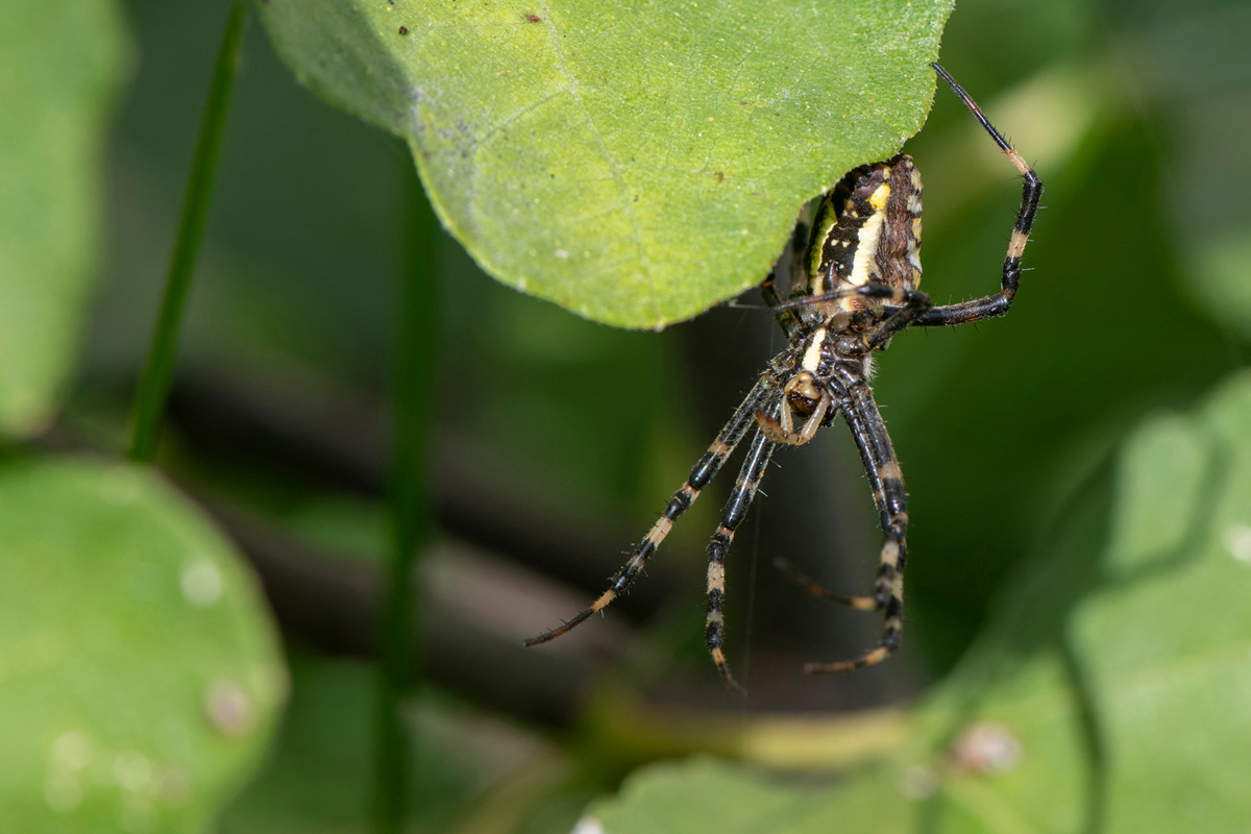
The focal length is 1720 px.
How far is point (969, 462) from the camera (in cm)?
10.6
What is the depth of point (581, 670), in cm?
9.7
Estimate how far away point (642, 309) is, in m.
0.06
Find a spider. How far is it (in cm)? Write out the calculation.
Pixel: (834, 374)
Edge pixels: (709, 649), (964, 94)
Apparent span = √((964 − 709)² + (649 − 94)²) = 611 px
True span ≈ 3.3 cm
Distance = focal length × true span / apparent span = 1720 × 3.3 / 611 = 9.3 cm
